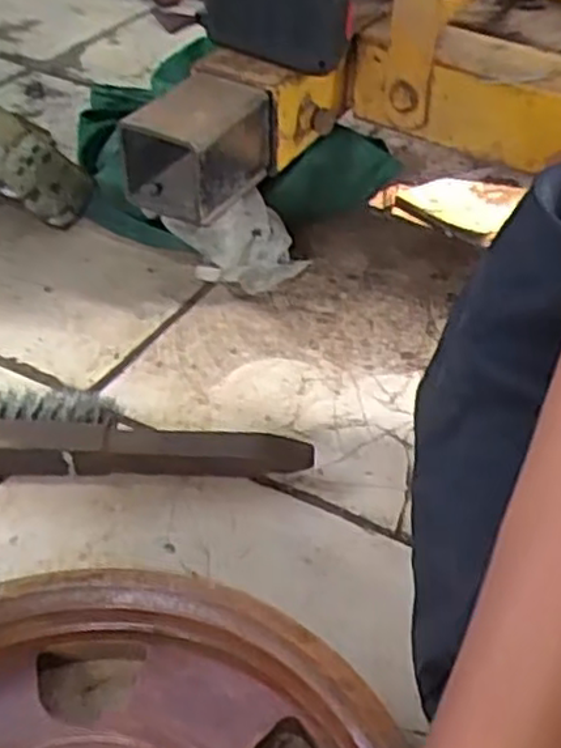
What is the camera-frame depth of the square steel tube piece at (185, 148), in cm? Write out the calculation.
Edge pixels: (121, 148), (270, 148)
Physical span across the line of sight ≈ 10.3 cm
Span in pixels = 270 − 121 = 149 px
Focal length ≈ 870 px
Distance from the camera = focal length × physical span ÷ span in pixels = 870 × 10.3 ÷ 149 = 60.1 cm
